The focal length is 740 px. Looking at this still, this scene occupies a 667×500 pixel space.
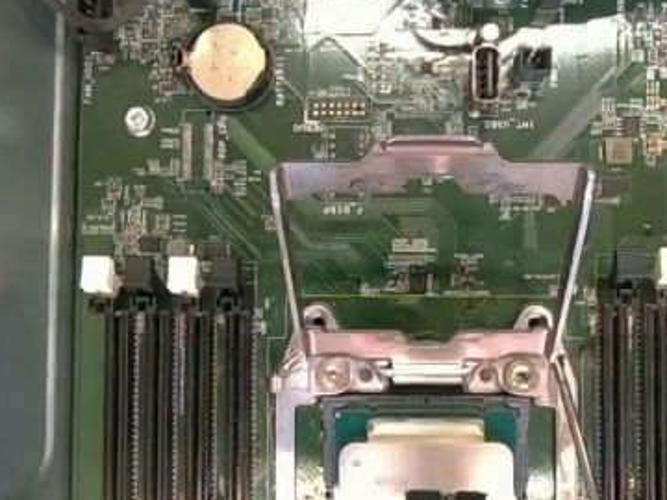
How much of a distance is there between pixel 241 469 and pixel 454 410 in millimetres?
55

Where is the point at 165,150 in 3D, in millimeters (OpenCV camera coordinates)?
(-43, -26, 195)

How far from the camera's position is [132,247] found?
0.195 metres

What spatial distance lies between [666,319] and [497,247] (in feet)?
0.149

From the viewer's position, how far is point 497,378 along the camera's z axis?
0.179m

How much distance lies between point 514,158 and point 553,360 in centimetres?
5.2

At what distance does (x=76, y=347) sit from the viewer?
193mm

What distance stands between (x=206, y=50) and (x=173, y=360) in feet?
0.258

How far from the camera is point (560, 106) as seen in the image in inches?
7.26

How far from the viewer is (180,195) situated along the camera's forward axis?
7.65 inches

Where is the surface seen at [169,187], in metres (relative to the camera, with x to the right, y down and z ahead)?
(-0.042, -0.016, 0.195)

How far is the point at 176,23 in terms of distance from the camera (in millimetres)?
196

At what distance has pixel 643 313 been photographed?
0.580 feet

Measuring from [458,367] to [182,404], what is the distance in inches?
2.75

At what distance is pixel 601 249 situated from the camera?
18.2 cm

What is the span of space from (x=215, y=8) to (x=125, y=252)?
68mm

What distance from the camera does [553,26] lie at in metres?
0.186

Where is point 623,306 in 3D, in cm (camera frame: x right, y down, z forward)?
(7.2, 1.4, 17.8)
